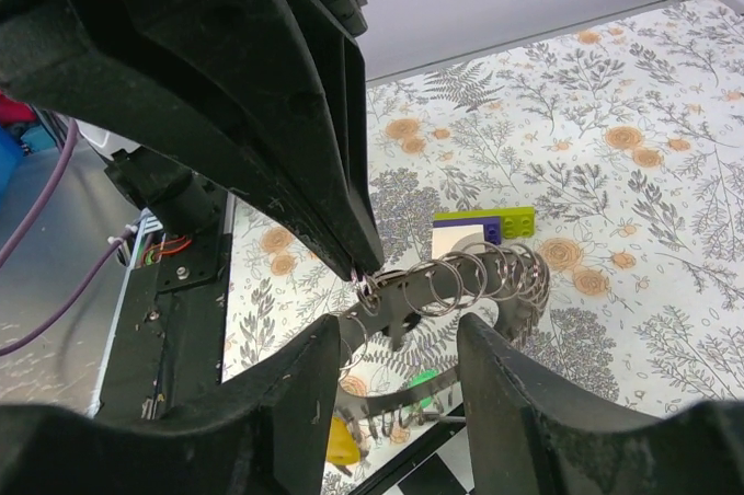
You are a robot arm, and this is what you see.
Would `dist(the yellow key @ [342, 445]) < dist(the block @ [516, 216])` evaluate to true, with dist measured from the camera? yes
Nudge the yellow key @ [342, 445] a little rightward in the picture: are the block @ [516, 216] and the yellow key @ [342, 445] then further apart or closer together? closer together
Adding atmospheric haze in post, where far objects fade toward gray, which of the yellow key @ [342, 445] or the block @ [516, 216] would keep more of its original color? the yellow key
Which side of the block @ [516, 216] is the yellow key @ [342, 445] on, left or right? left
